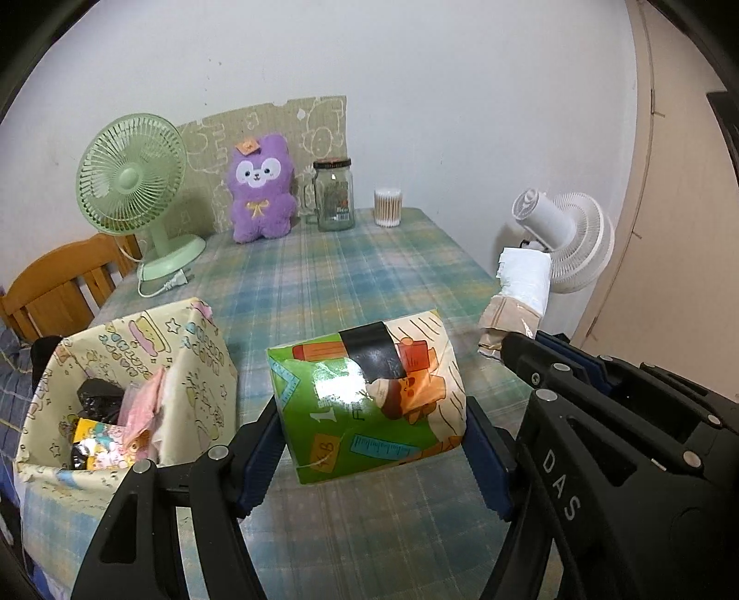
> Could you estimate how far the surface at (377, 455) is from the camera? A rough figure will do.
9 centimeters
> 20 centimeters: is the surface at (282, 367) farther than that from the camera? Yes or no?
no
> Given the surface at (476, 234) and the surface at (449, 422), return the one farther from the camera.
the surface at (476, 234)
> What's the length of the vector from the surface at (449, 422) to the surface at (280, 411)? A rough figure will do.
6 centimeters
